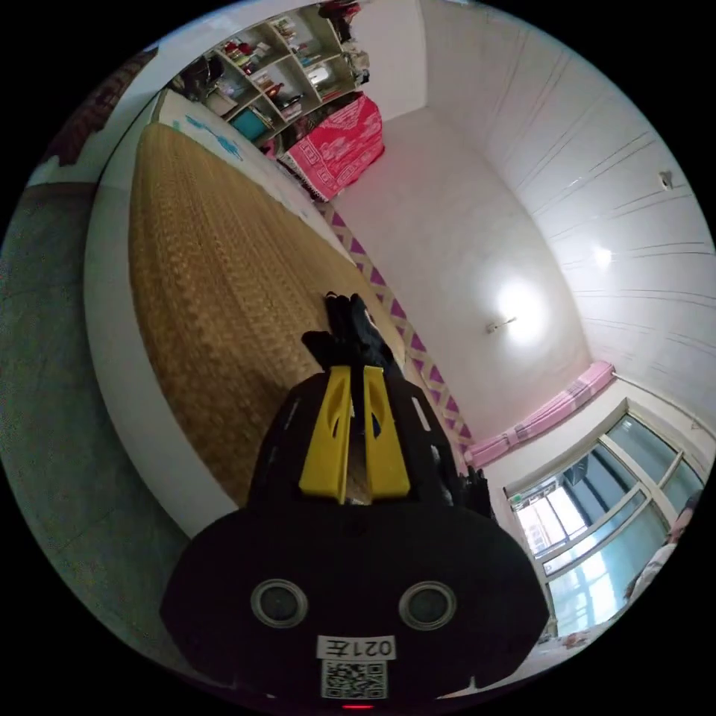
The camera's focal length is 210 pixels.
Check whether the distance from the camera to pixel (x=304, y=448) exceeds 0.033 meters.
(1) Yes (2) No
1
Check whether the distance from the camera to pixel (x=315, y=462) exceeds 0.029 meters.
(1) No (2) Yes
2
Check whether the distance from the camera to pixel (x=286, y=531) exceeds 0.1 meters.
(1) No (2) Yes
1
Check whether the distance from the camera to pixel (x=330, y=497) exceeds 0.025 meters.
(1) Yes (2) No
1
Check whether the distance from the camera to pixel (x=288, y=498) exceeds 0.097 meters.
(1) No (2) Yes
1
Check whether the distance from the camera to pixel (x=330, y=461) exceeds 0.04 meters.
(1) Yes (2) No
1
